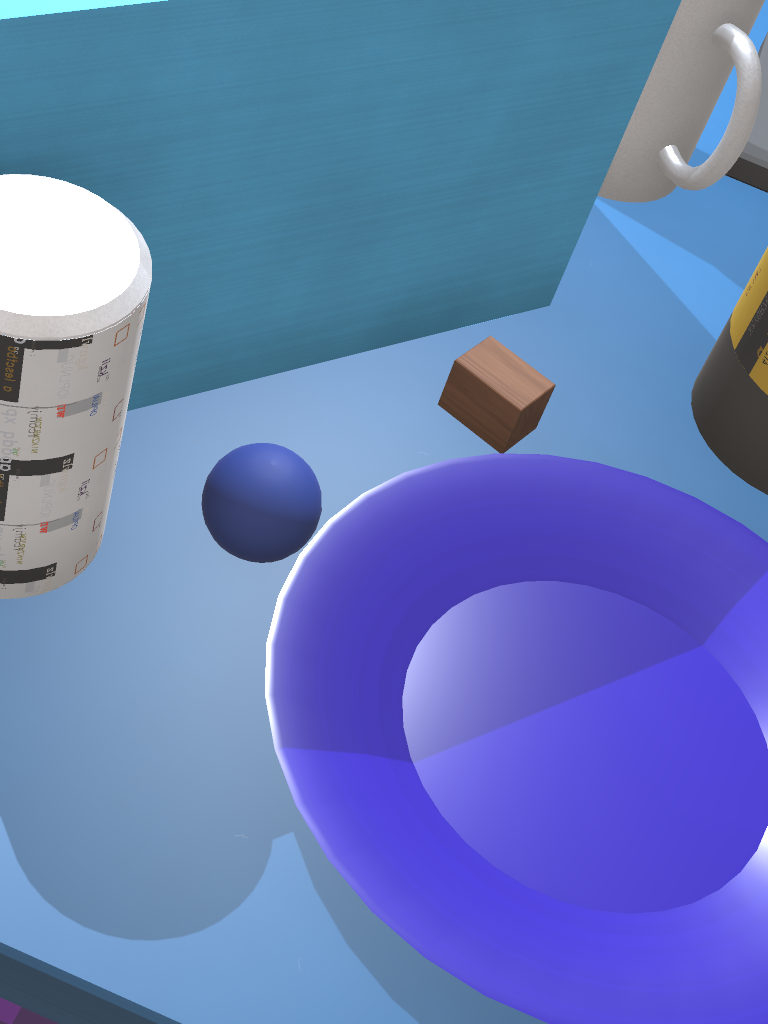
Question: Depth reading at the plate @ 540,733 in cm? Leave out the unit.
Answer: 53.5

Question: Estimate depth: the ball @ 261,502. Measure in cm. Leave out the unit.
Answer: 52.8

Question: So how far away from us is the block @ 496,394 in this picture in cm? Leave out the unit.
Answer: 60.6

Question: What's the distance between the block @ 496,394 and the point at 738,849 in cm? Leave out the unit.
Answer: 18.5

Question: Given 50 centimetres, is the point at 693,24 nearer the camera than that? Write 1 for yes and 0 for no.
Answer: 0

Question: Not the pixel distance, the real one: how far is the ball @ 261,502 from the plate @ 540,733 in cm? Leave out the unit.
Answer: 11.7

